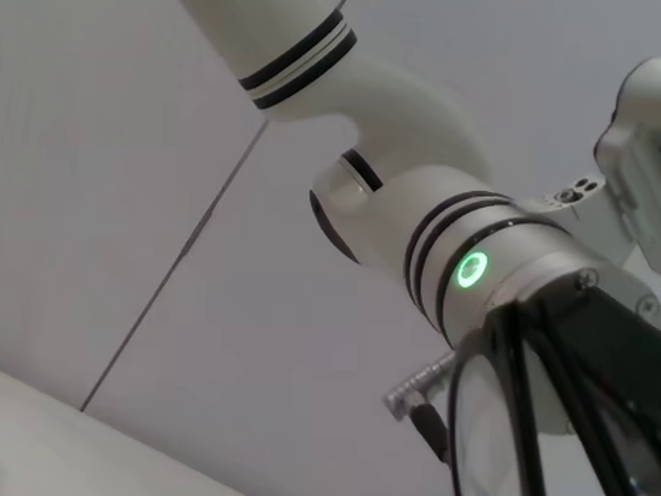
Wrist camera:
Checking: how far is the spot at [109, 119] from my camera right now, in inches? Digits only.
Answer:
23
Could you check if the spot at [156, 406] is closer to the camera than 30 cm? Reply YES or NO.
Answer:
NO
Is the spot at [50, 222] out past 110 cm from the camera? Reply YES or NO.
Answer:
NO
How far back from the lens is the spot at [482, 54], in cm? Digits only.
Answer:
67
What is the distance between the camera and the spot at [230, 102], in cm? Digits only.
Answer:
61
